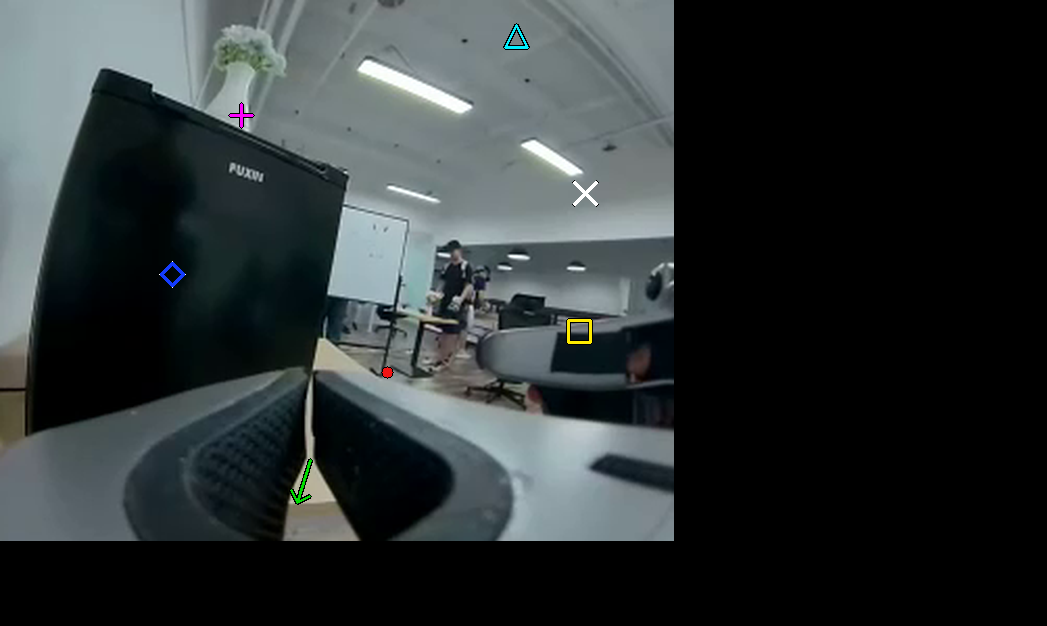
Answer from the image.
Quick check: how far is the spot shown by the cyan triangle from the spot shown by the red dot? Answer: Around 401.0 cm.
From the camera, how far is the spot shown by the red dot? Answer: Maybe 375.3 cm.
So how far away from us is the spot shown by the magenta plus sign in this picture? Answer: The camera is 54.8 cm from the spot shown by the magenta plus sign.
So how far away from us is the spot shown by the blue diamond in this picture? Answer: It's roughly 35.3 cm from the lens.
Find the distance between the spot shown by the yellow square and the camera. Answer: It's 13.2 cm away.
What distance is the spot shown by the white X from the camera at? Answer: The camera is 462.0 cm from the spot shown by the white X.
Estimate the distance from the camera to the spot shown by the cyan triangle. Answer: I'd estimate 252.6 cm.
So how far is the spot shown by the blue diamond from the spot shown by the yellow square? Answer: My estimate is 38.2 cm.
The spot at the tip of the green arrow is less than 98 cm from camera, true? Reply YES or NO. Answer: YES.
